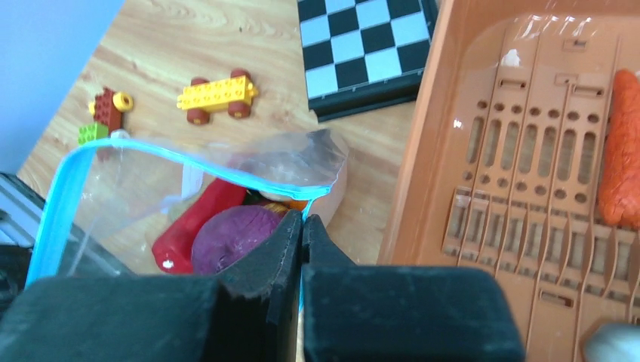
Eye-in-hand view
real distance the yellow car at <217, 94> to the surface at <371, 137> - 209 mm
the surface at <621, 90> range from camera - 283 mm
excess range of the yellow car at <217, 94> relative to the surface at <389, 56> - 69 mm
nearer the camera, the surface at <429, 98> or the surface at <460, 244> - The surface at <429, 98>
